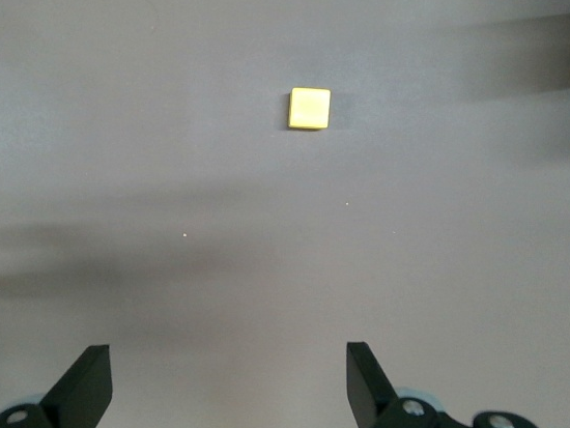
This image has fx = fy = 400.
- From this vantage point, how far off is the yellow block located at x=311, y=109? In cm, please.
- Approximately 53.0 cm.
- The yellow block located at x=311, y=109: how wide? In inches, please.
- Approximately 2.2 in.
